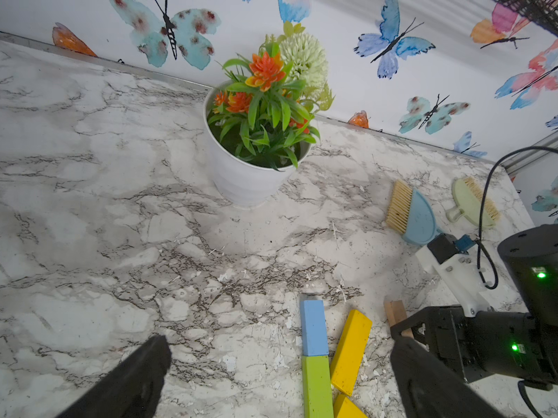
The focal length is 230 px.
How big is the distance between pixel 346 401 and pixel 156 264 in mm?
269

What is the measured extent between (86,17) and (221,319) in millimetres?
455

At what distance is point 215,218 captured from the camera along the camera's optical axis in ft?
1.072

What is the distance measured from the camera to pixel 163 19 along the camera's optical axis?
363 mm

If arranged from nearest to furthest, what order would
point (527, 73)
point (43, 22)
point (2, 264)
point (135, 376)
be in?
point (135, 376)
point (2, 264)
point (43, 22)
point (527, 73)

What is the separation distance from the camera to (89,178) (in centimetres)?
29.7

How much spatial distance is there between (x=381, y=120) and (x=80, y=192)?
56.8cm

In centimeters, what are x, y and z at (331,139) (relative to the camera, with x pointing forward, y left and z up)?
(47.6, -10.6, 13.1)

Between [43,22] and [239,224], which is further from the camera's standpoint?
[43,22]

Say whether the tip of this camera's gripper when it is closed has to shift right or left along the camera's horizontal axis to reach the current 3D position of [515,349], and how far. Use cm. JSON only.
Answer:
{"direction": "right", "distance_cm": 20.2}

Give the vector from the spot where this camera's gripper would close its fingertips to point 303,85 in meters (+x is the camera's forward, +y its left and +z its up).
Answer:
(0.123, -0.023, 0.158)

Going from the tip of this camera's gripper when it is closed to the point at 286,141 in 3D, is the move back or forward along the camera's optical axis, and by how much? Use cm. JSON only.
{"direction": "forward", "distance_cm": 12.6}

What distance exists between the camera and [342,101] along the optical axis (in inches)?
19.52

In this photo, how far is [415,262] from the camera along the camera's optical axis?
0.407 metres

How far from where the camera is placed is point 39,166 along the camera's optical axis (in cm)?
28.5

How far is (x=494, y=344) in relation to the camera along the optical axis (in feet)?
0.697

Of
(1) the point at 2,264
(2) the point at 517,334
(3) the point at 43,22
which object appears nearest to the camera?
(2) the point at 517,334

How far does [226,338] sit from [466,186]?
59.7 cm

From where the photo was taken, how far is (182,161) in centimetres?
34.9

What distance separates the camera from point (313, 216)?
14.97 inches

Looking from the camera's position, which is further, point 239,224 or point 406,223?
point 406,223

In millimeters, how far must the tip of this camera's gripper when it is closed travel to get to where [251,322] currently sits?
210

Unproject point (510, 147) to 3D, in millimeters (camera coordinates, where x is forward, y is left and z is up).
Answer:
(637, -627, 156)

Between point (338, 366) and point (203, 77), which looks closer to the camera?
point (338, 366)

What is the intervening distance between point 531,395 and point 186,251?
573mm

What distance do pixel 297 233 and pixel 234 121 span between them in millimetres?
185

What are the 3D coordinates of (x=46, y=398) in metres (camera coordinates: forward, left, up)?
(0.206, 0.208, -0.159)
